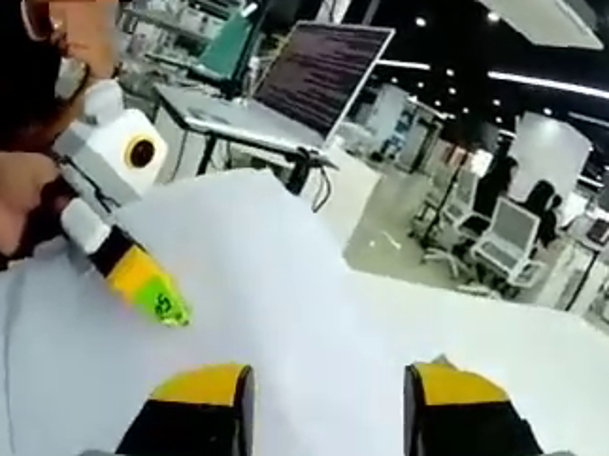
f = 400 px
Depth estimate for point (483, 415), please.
0.08 m
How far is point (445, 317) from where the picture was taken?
0.57 m
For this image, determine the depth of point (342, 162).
2.01 m
